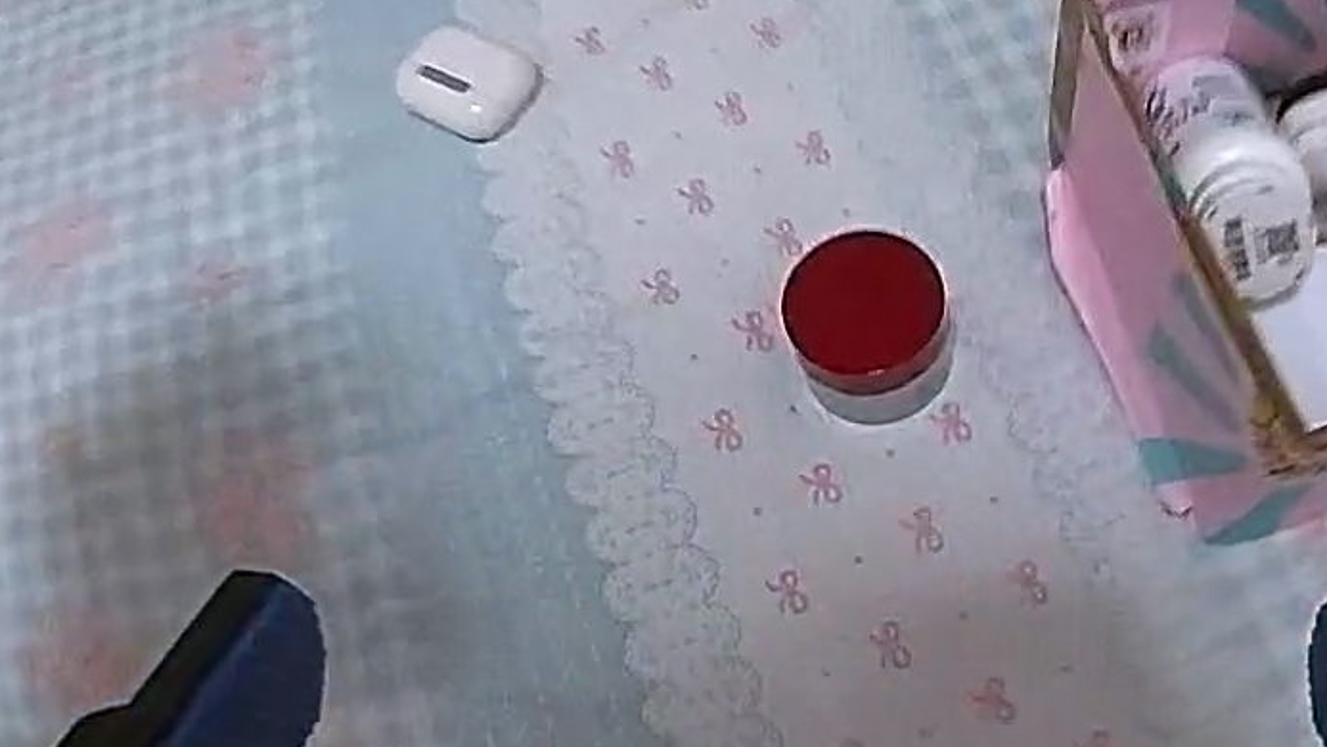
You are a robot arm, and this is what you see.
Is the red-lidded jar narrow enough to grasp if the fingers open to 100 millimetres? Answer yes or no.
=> Yes.
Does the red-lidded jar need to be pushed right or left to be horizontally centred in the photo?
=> Left.
